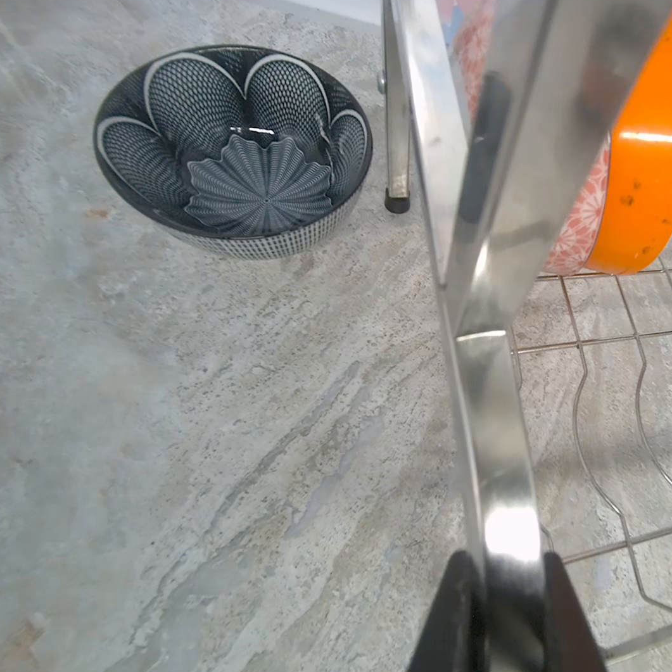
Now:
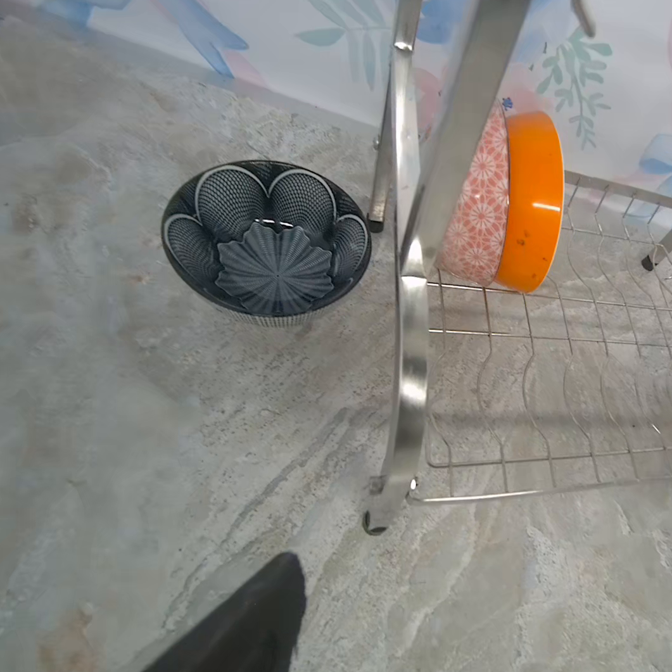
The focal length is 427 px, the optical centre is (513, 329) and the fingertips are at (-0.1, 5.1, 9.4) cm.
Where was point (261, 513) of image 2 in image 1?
[254, 495]
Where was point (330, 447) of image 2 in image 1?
[340, 410]
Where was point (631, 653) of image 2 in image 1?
out of view
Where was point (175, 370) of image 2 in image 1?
[146, 321]
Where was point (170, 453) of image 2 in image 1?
[140, 422]
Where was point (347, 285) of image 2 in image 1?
[349, 201]
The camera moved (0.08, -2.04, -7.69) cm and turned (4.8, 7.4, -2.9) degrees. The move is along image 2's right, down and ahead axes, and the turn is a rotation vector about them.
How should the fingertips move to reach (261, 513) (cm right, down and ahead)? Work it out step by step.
Match in image 1: (254, 495)
Lens distortion: small
With the camera's turn undone = (254, 495) rotated by (-4.8, -7.4, 2.9) degrees = (149, 540)
Disparity in x = 149 - 261 = -112 px
Pixels from centre = 149 - 513 = -364 px
Depth = (focal length * move right - pixels from centre * move ahead) / disparity = (427 * 0.08 - (-364) * (-7.69)) / (-112) = (34.16 - 2799.16) / (-112) = -2765 / (-112) = 24.7 cm
Right of the camera ~ -14.6 cm
Down from the camera ~ 9.9 cm
Offset = (right, down, depth) - fingertips = (-14.6, 9.9, 24.7) - (-0.1, 5.1, 9.4) = (-14.5, 4.8, 15.3) cm
Between the fingers? no
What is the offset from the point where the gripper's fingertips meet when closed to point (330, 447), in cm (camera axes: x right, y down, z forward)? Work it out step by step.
Match in image 1: (340, 410)
Lens distortion: small
With the camera's turn undone = (340, 410) rotated by (-4.8, -7.4, 2.9) degrees = (262, 443)
Disparity in x = 262 - 330 = -68 px
Pixels from centre = 262 - 513 = -251 px
Depth = (focal length * move right - pixels from centre * move ahead) / disparity = (427 * 0.08 - (-251) * (-7.69)) / (-68) = (34.16 - 1930.19) / (-68) = -1896.03 / (-68) = 27.9 cm
Right of the camera ~ -12.0 cm
Down from the camera ~ 7.2 cm
Offset = (right, down, depth) - fingertips = (-12.0, 7.2, 27.9) - (-0.1, 5.1, 9.4) = (-11.9, 2.1, 18.5) cm
Between the fingers? no
